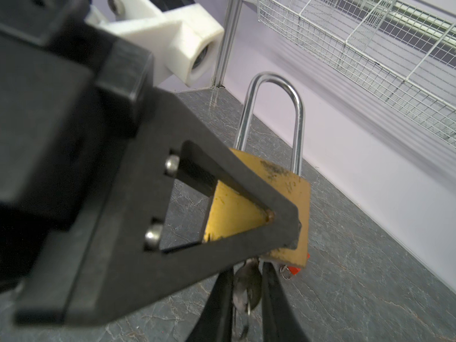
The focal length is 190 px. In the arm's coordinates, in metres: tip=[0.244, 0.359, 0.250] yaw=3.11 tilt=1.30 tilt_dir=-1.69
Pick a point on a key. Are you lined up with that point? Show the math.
Key: pixel (247, 284)
Going straight down, the gripper lands at: (243, 273)
Offset right in the picture ~ -0.001 m
Offset up in the picture ~ -0.006 m
Picture right, in the arm's axes = (cos(yaw), sin(yaw)) = (cos(3.11), sin(3.11)) = (-1.000, 0.032)
Picture up, in the arm's axes = (-sin(yaw), cos(yaw)) = (-0.032, -1.000)
Move = offset right * picture right + offset up * picture up = -0.001 * (-1.000, 0.032) + (-0.006) * (-0.032, -1.000) = (0.001, 0.006) m
New position = tip + move = (0.244, 0.359) + (0.001, 0.006) = (0.245, 0.365) m
Distance to move = sqrt(0.001**2 + 0.006**2) = 0.006 m
Lined up (within 0.02 m)? 0.006 < 0.02, so yes
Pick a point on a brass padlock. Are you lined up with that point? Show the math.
Brass padlock: pixel (292, 189)
Going straight down, the gripper lands at: (243, 273)
Offset right in the picture ~ 0.019 m
Offset up in the picture ~ 0.034 m
Picture right, in the arm's axes = (cos(yaw), sin(yaw)) = (cos(3.11), sin(3.11)) = (-1.000, 0.032)
Picture up, in the arm's axes = (-sin(yaw), cos(yaw)) = (-0.032, -1.000)
Move = offset right * picture right + offset up * picture up = 0.019 * (-1.000, 0.032) + 0.034 * (-0.032, -1.000) = (-0.020, -0.033) m
New position = tip + move = (0.244, 0.359) + (-0.020, -0.033) = (0.224, 0.326) m
Distance to move = sqrt((-0.020)**2 + (-0.033)**2) = 0.039 m
Lined up (within 0.02 m)? 0.039 >= 0.02, so no
